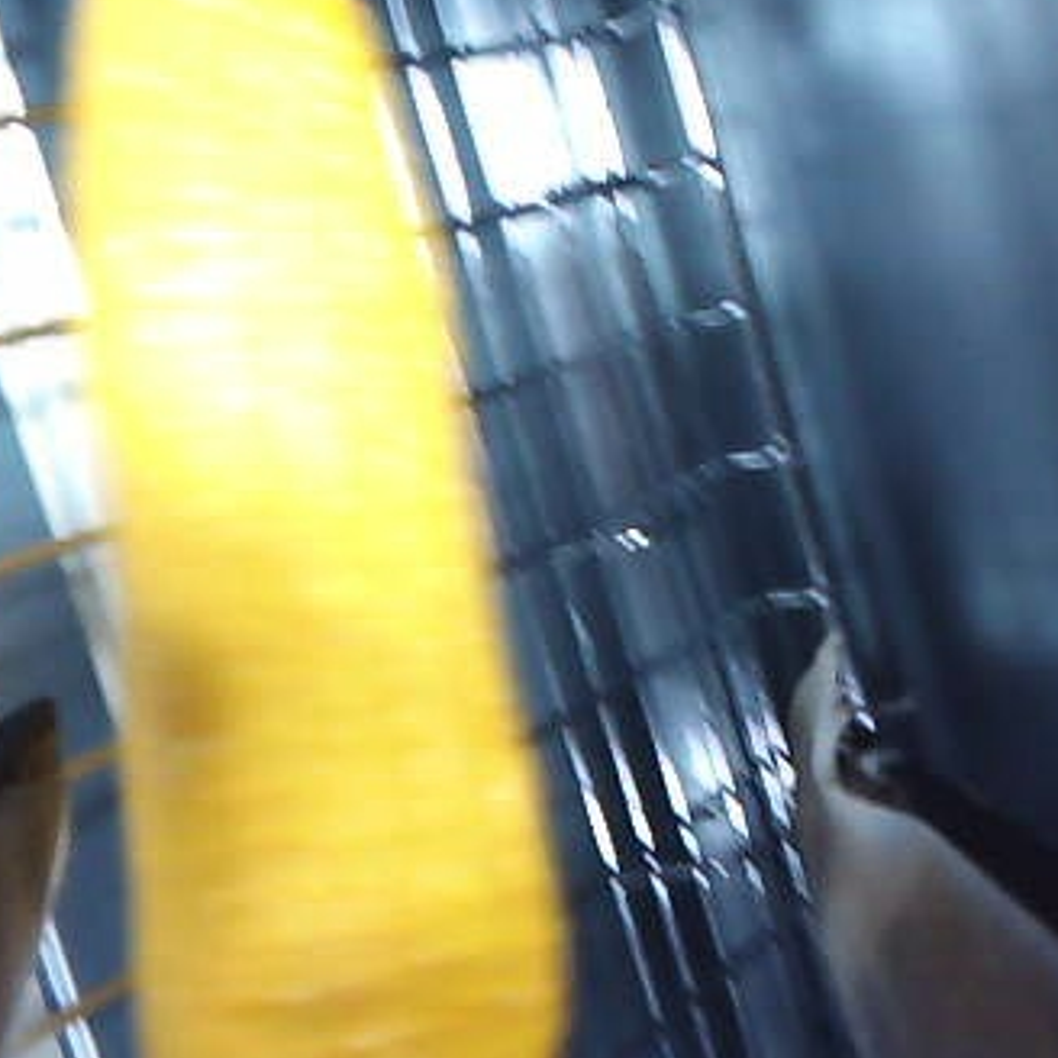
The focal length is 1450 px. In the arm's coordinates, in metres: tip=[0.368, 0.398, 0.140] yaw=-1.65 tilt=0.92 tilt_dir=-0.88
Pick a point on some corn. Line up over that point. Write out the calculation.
Corn: pixel (301, 756)
Spot straight below the gripper: (440, 740)
Error right in the image ≈ 0.000 m
Error up in the image ≈ -0.001 m
Image right, in the arm's axes = (cos(yaw), sin(yaw)) = (cos(-1.65), sin(-1.65)) = (-0.079, -0.997)
Image up, in the arm's axes = (-sin(yaw), cos(yaw)) = (0.997, -0.079)
Move = error right * image right + error up * image up = 0.000 * (-0.079, -0.997) + (-0.001) * (0.997, -0.079) = (-0.001, 0.000) m
Target = tip + move = (0.368, 0.398) + (-0.001, 0.000) = (0.367, 0.398) m
Length of the move = sqrt((-0.001)^2 + 0.000^2) = 0.001 m
Already lined up (within 0.02 m)? 0.001 < 0.02, so yes
